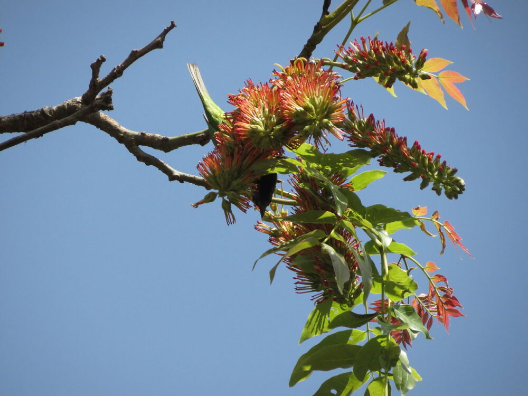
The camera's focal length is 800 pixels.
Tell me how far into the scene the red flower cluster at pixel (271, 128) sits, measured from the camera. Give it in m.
0.812
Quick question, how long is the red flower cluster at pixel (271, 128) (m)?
0.195
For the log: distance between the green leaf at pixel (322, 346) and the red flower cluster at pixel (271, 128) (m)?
0.247
